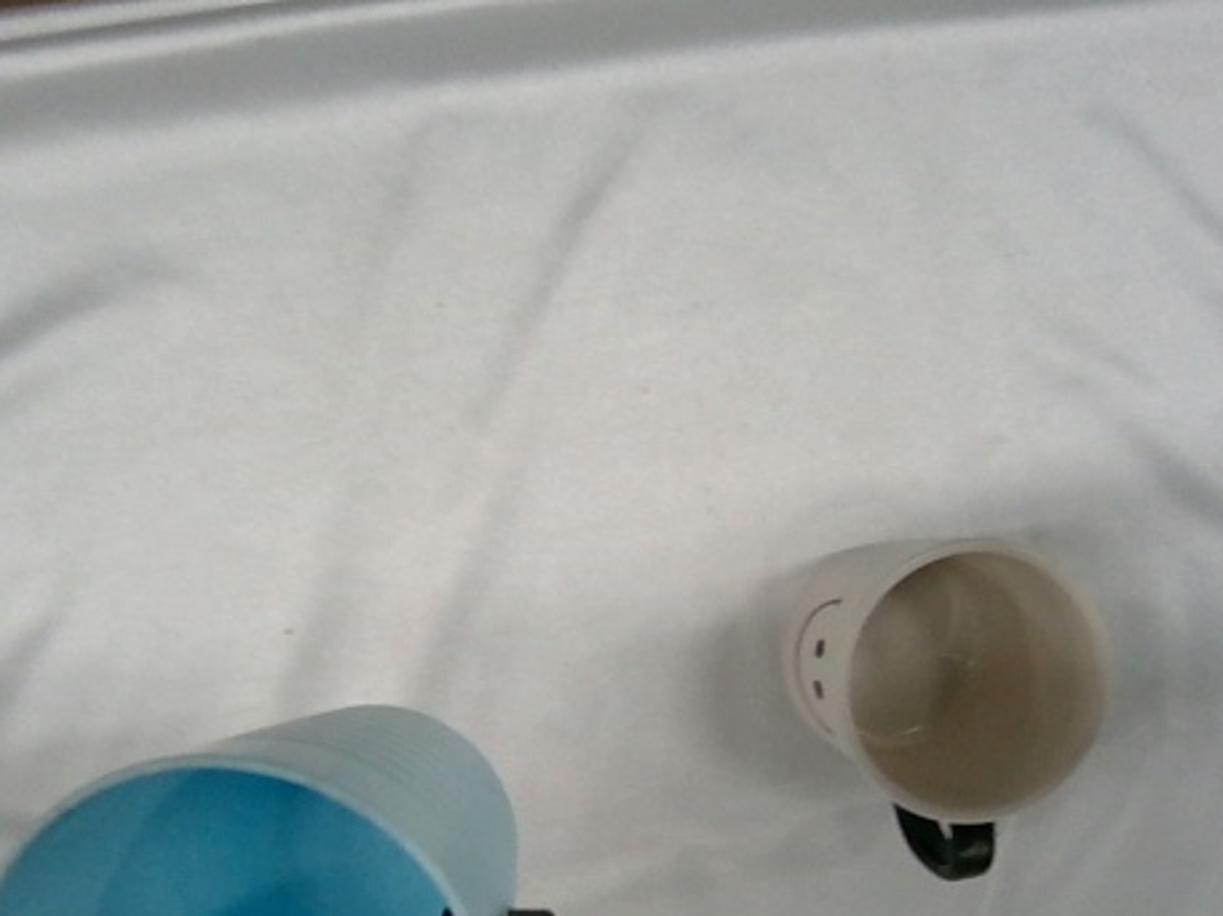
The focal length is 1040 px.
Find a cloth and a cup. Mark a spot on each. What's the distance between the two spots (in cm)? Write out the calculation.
Cloth: pixel (199, 368), depth: about 40.1 cm
Cup: pixel (943, 660), depth: about 42.5 cm
Offset in the image plane: about 31.8 cm
Depth offset = 42.5 - 40.1 = 2.4 cm
Straight-line distance = sqrt(offset in the image plane^2 + depth offset^2) = sqrt(31.8^2 + 2.4^2) = 31.9 cm
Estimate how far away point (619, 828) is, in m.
0.427
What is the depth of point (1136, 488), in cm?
42.5
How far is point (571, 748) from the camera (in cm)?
42.2
